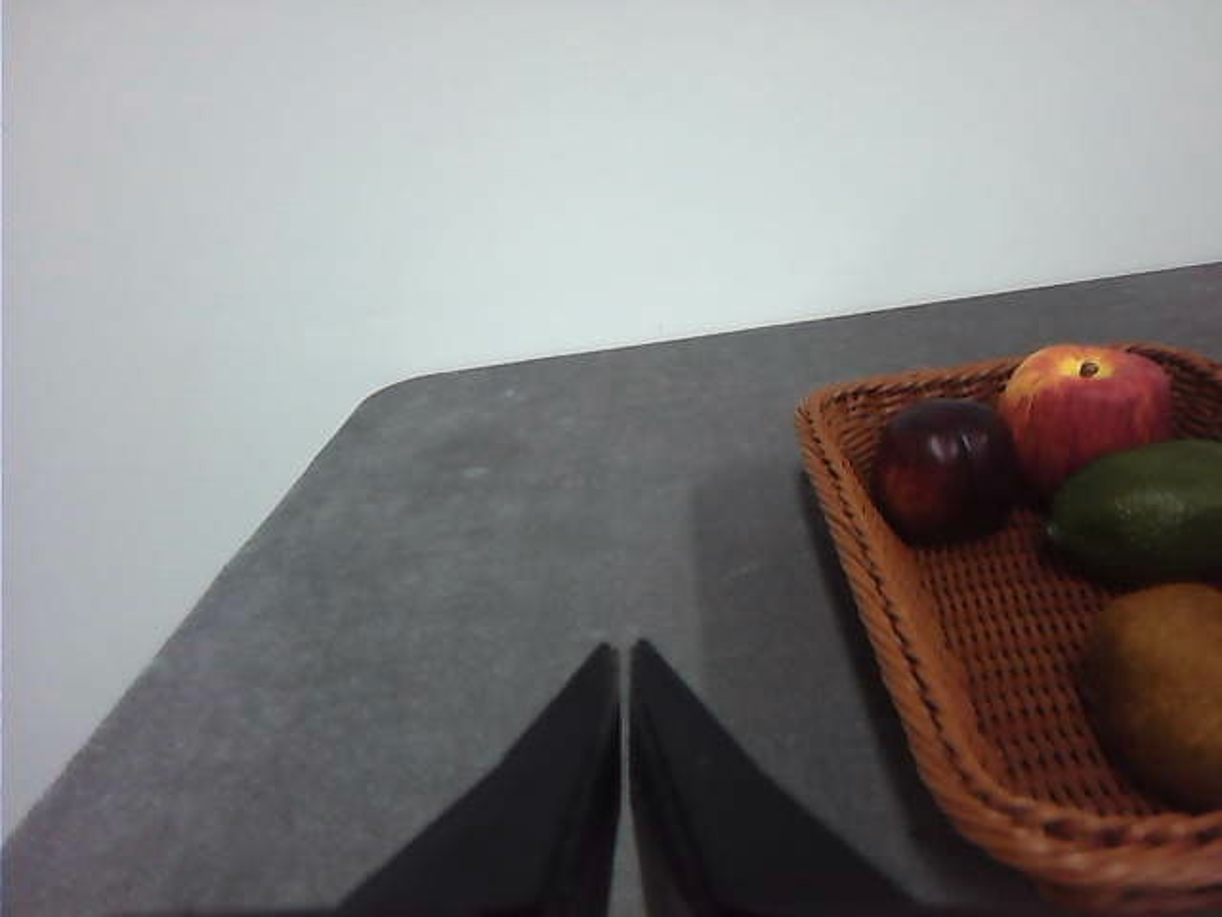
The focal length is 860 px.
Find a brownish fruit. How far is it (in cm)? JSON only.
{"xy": [1161, 690], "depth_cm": 25.0}
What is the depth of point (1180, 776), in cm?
24.2
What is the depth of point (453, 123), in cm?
68.2
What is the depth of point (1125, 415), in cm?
36.2
